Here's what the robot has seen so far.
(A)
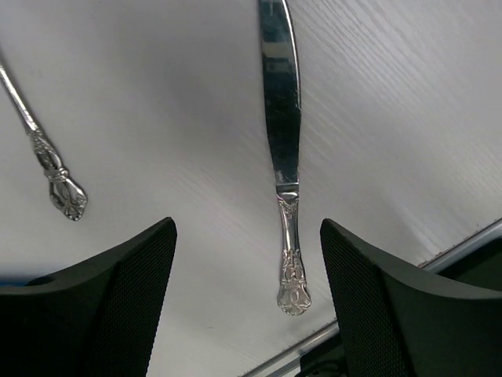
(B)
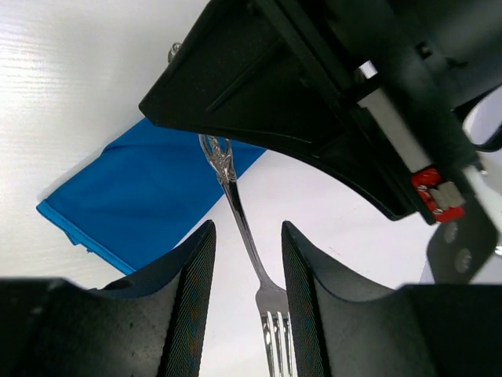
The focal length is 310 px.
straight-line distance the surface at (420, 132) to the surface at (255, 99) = 58 millimetres
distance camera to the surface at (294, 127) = 117 millimetres
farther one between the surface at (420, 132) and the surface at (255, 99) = the surface at (255, 99)
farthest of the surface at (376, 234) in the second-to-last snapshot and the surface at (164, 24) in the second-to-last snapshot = the surface at (376, 234) in the second-to-last snapshot
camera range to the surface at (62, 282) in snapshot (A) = 72 millimetres
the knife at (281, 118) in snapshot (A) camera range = 175 millimetres
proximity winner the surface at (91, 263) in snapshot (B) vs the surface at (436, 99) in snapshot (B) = the surface at (436, 99) in snapshot (B)
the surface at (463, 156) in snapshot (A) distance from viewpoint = 183 millimetres
